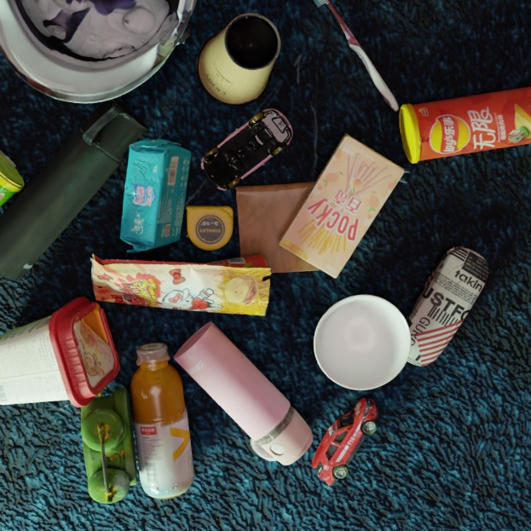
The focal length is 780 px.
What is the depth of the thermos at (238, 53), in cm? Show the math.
Edge pixels: (241, 14), (241, 104)
Real size across the view ≈ 10.3 cm
Apparent size = 104 − 14 = 90 px
Depth = focal length × real size / apparent size = 780 × 10.3 / 90 = 89.3 cm
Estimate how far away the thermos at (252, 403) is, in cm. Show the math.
Edge pixels: (192, 334), (299, 458)
Real size across the view ≈ 20.6 cm
Apparent size = √((299 − 192)² + (458 − 334)²) = 164 px
Depth = focal length × real size / apparent size = 780 × 20.6 / 164 = 98.0 cm
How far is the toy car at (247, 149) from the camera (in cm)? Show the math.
Edge pixels: (207, 178), (286, 118)
Real size across the view ≈ 12.1 cm
Apparent size = √((286 − 207)² + (178 − 118)²) = 99 px
Depth = focal length × real size / apparent size = 780 × 12.1 / 99 = 95.3 cm
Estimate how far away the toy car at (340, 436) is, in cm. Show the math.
Edge pixels: (372, 399), (320, 479)
Real size across the view ≈ 12.1 cm
Apparent size = √((372 − 320)² + (479 − 399)²) = 95 px
Depth = focal length × real size / apparent size = 780 × 12.1 / 95 = 99.3 cm
